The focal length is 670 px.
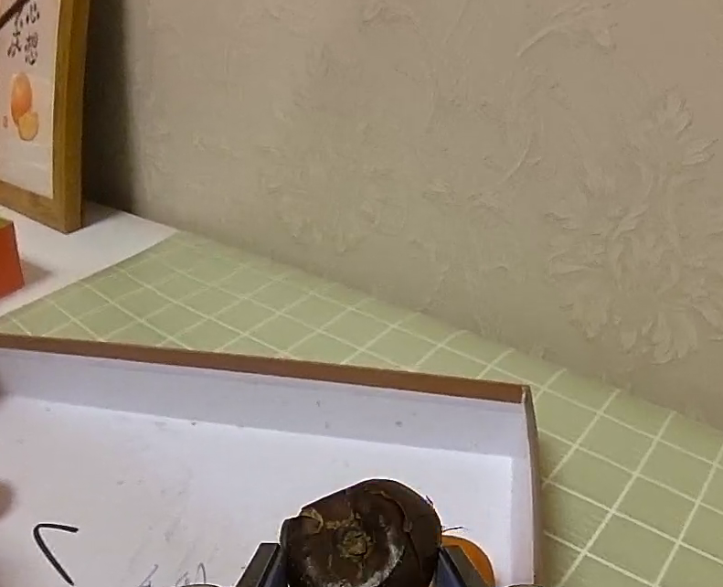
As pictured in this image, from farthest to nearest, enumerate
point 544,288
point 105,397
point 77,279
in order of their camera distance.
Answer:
point 77,279, point 544,288, point 105,397

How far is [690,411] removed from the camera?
39.8 centimetres

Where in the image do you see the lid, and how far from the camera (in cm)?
(271, 368), 34.9 cm

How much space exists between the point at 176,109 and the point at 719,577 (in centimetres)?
58.3

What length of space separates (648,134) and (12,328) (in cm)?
44.5

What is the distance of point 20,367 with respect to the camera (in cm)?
37.9

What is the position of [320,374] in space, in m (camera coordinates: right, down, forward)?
(-0.021, 0.041, 0.345)

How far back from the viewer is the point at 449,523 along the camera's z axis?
30.1cm

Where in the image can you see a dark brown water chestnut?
(362, 551)

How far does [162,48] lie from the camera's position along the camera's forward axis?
24.06 inches

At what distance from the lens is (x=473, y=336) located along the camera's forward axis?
450mm

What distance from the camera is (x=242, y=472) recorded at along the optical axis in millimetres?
330

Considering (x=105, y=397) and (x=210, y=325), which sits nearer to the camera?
(x=105, y=397)

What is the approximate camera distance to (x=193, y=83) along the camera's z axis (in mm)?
598

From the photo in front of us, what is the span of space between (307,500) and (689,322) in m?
0.252

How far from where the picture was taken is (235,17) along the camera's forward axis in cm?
54.2

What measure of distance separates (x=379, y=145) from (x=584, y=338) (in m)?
0.199

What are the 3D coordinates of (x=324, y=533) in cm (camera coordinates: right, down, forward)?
(-0.7, 4.7, 12.8)

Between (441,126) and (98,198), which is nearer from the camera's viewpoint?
(441,126)
